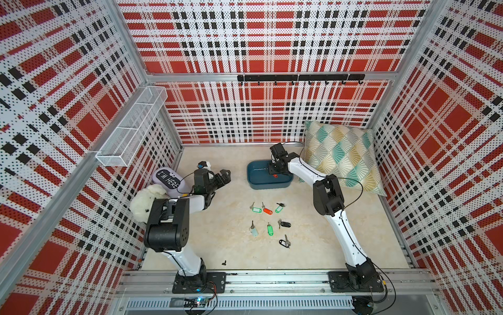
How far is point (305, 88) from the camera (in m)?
0.99
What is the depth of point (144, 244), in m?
0.48
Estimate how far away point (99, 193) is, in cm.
66.7
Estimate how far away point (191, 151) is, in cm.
122.6
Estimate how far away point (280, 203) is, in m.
0.97
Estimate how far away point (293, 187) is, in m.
1.04
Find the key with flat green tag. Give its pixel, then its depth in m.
(257, 210), 0.952 m
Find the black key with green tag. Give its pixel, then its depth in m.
(279, 208), 0.957 m
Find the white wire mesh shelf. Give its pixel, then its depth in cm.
(120, 148), 70.1 cm
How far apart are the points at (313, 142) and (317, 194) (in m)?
0.46
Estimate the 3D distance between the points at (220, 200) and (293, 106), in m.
0.65
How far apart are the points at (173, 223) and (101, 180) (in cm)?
39.5
